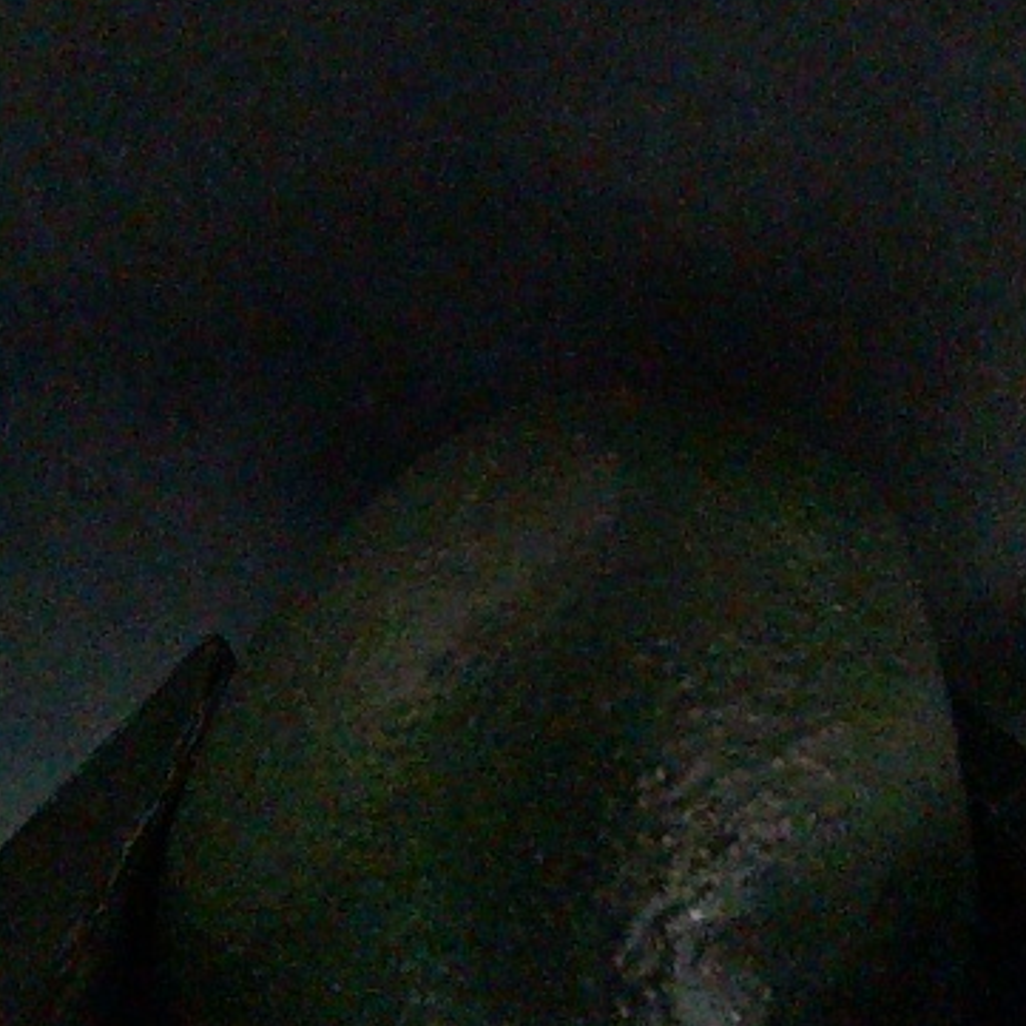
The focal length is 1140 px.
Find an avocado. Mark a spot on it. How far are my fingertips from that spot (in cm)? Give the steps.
Where the fingertips would meet: pixel (541, 682), depth ≈ 10.0 cm
Avocado: pixel (595, 788), depth ≈ 6.1 cm
Forward = object depth - fingertip depth = 6.1 - 10.0 = -3.9 cm
Right of the fingertips ≈ 0.0 cm
Down from the fingertips ≈ -0.3 cm
Straight-line distance = sqrt(forward^2 + right^2 + down^2) = sqrt((-3.9)^2 + 0.0^2 + (-0.3)^2) = 3.9 cm
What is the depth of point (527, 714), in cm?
6.3
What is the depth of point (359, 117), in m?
0.117
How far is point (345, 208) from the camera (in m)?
0.120
